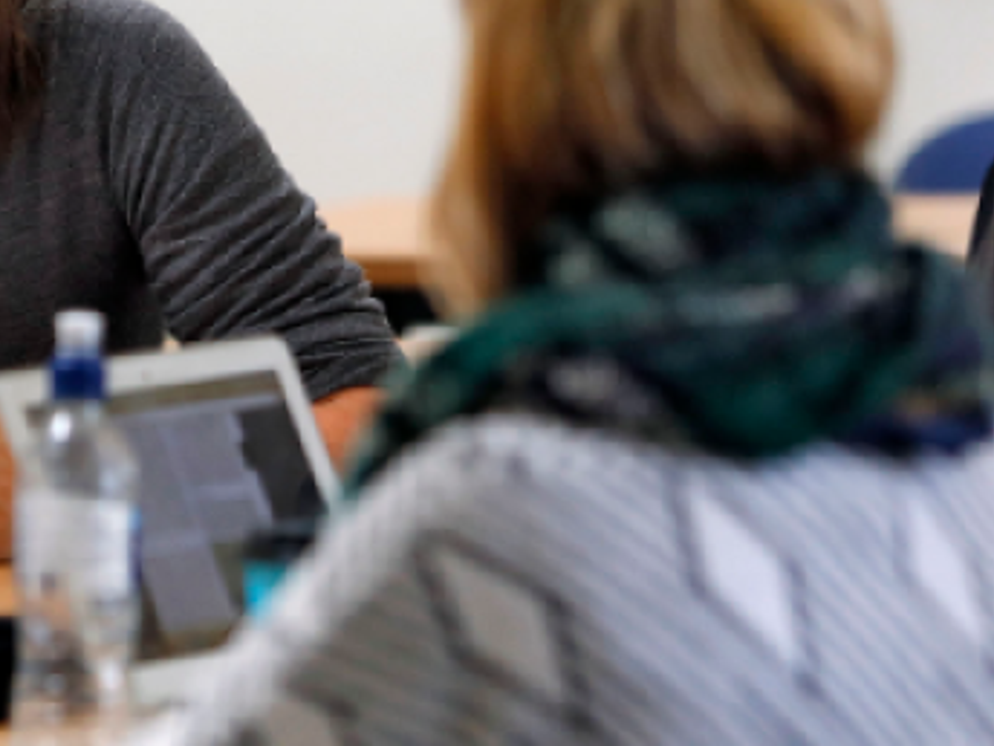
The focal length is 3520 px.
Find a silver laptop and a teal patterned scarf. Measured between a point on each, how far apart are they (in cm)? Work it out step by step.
Silver laptop: at (200, 484), depth ≈ 194.9 cm
Teal patterned scarf: at (723, 328), depth ≈ 150.2 cm
Gap across the image ≈ 24.4 cm
Depth gap = 194.9 - 150.2 = 44.7 cm
Total distance = sqrt(gap across the image^2 + depth gap^2) = sqrt(24.4^2 + 44.7^2) = 50.9 cm
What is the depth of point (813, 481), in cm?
153.3
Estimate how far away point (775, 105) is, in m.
1.55
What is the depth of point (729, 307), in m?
1.51
